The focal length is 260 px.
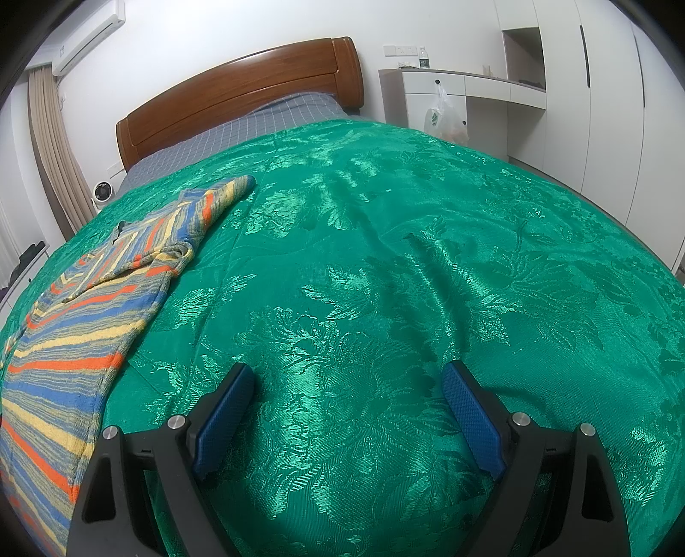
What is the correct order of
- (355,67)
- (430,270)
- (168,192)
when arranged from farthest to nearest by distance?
(355,67), (168,192), (430,270)

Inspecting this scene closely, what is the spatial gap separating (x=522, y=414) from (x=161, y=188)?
830 millimetres

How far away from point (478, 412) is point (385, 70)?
1971mm

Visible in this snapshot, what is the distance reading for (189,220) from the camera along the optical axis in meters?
0.23

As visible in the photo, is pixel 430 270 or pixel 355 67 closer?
pixel 430 270

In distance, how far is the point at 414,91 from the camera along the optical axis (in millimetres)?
1124

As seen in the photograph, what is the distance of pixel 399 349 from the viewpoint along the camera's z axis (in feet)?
0.33

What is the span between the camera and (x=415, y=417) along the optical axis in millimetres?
82

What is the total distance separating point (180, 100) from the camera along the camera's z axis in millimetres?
1136

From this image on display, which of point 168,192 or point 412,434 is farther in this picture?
point 168,192

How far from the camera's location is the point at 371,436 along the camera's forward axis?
0.08m

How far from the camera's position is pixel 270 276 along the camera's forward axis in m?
0.15

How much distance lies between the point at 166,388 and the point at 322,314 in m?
0.08

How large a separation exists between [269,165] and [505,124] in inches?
91.91

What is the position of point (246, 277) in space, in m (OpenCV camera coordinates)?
(-0.060, -0.010, 0.150)

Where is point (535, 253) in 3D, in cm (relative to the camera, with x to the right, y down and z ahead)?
(10.9, -2.3, 12.2)

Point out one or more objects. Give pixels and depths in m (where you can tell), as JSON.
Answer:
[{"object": "sweater", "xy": [73, 343]}, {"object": "plastic bag", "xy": [445, 120], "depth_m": 1.197}]

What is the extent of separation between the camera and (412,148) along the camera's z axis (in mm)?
296
